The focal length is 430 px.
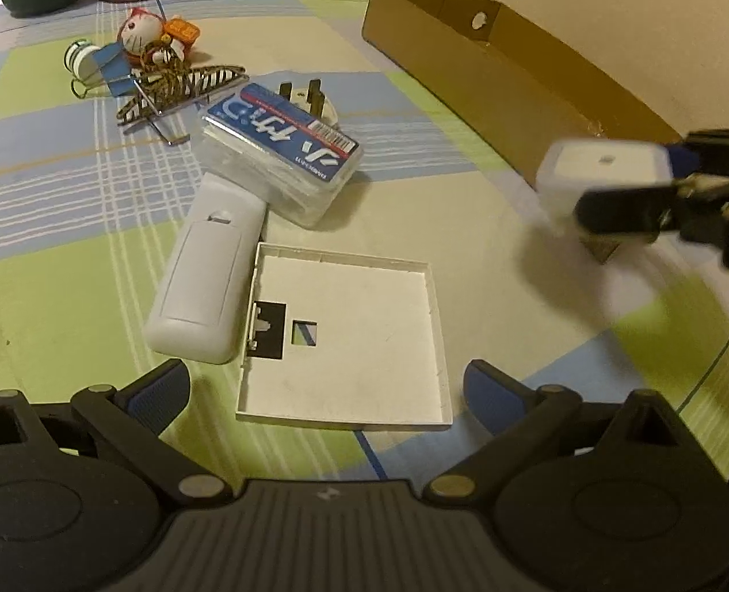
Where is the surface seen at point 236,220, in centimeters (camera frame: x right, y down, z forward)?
(-6.2, -3.6, 20.0)

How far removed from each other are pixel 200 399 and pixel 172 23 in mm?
299

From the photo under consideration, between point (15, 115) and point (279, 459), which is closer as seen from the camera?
point (279, 459)

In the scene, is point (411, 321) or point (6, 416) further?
point (411, 321)

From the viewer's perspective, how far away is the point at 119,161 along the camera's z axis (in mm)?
220

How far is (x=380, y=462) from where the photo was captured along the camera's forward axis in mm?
165

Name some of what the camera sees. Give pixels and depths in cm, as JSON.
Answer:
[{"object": "table", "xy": [23, 180], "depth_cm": 19.1}, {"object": "white plug adapter", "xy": [308, 95], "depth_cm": 26.0}, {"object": "flat white square cover plate", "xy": [356, 347], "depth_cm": 19.2}, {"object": "metal rack", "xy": [179, 92], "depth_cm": 26.1}, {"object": "blue label", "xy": [281, 146], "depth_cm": 20.1}, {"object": "cardboard box", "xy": [501, 72], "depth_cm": 28.0}]

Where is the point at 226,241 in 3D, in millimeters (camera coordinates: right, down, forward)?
(-63, -25, 190)

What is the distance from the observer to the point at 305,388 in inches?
6.85

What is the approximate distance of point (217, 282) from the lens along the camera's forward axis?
0.583ft

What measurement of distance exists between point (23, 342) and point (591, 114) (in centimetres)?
54.8

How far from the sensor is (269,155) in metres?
0.198

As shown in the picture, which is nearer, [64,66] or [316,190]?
[316,190]

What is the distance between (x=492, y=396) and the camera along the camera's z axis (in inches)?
4.74

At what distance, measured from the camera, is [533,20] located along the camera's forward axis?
48.1 cm

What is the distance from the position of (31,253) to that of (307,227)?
149 mm

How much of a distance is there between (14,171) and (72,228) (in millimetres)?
75

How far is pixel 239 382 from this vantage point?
6.58 inches
